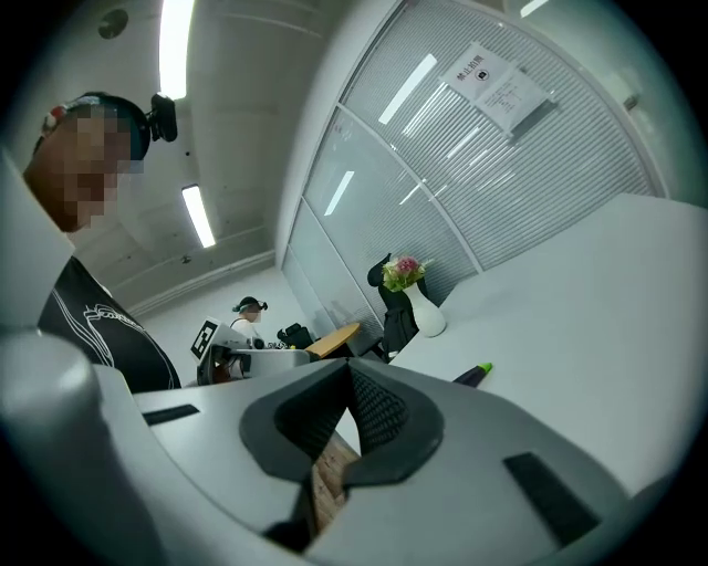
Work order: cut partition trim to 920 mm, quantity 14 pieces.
<question>Now find how far the point at (x=246, y=355) is from the spot located at (x=470, y=377). (in centimeters) Return JSON.</question>
<answer>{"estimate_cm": 37.2}</answer>
<question>Along the viewing direction, how far away is the spot located at (x=470, y=377), in centimeters? Return JSON.</question>
<answer>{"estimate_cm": 24.6}</answer>
<question>What's the depth to the point at (x=246, y=355), in centimeters? Return JSON.</question>
<answer>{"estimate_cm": 18.8}</answer>
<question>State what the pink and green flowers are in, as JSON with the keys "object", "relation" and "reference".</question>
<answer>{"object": "flowers", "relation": "in", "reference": "white vase"}</answer>
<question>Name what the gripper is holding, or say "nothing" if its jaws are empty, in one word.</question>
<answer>Nothing</answer>
<question>How far back from the lens is the point at (x=256, y=173), in centimeters? Return JSON.</question>
<answer>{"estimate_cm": 231.0}</answer>
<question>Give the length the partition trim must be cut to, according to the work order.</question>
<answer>920 mm</answer>
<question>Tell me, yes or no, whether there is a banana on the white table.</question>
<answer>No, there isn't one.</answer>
